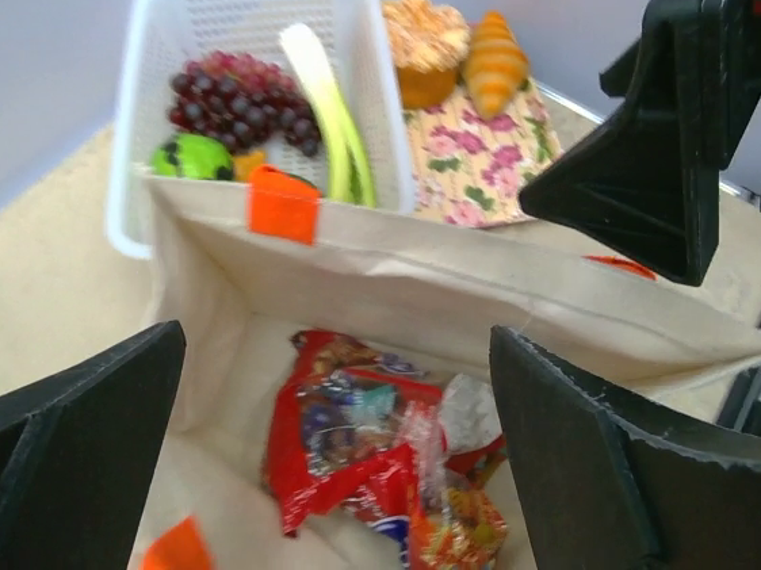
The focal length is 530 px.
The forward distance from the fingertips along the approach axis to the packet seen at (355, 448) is 5.4 cm.
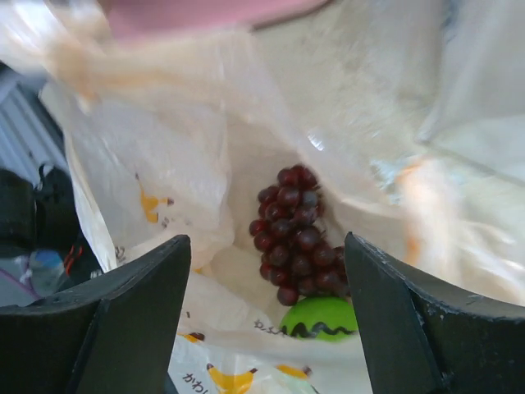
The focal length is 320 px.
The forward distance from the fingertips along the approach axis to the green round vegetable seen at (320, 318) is 1.3 cm.
